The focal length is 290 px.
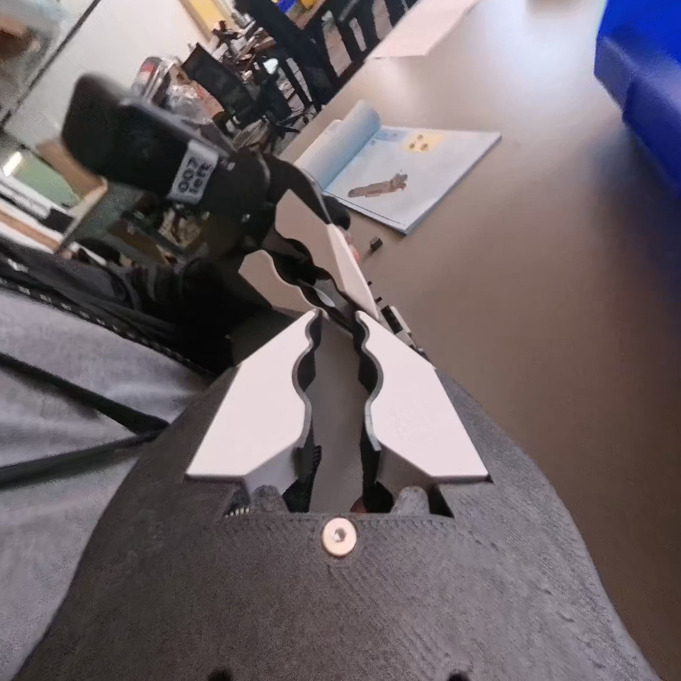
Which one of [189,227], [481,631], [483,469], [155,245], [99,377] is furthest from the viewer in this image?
[189,227]

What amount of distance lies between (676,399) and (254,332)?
34.8cm

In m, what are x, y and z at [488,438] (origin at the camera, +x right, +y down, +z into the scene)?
(0.038, 0.025, 0.074)

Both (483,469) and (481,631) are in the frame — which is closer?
(481,631)

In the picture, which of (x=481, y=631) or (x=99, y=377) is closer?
(x=481, y=631)

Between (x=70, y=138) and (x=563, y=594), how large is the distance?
236 mm

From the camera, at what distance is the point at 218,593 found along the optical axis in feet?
0.143

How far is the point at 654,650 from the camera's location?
108mm

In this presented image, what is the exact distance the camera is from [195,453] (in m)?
0.068

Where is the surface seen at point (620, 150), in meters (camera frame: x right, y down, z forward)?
(0.196, -0.133, 0.200)

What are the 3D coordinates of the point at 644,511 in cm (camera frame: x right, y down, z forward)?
(13.2, 7.4, 12.4)

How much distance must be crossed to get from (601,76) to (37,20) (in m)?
7.146

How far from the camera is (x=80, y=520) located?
16.9 cm

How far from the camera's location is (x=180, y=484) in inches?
2.42

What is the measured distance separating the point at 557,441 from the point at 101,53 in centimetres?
722.5

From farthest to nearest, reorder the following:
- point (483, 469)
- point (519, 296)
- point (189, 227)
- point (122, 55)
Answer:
1. point (122, 55)
2. point (189, 227)
3. point (519, 296)
4. point (483, 469)

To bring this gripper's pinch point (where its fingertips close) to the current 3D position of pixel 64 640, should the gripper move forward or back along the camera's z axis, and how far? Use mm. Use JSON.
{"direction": "back", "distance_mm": 111}

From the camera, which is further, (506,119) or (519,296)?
(506,119)

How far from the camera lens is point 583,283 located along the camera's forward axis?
0.177m

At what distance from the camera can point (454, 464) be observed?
0.067m

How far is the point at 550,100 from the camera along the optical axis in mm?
256

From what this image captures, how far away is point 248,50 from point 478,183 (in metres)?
3.858

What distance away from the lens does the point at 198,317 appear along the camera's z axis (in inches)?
14.50

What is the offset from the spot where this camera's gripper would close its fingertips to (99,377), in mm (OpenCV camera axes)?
(-195, 45, 80)

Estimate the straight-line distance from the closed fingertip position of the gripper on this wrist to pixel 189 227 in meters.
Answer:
3.796

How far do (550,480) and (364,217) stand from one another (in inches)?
11.67

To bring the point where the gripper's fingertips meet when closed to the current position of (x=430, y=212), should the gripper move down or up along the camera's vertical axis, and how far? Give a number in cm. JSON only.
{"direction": "up", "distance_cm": 11.0}
